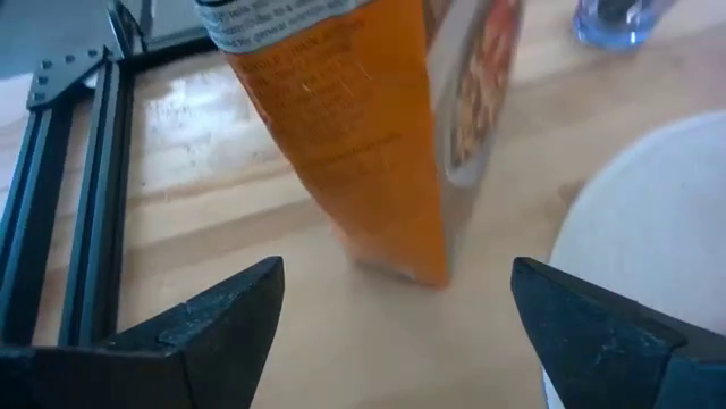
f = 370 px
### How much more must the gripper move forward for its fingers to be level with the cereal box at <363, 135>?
around 1.1cm

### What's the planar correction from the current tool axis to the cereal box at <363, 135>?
1.1cm to the left, 3.9cm up

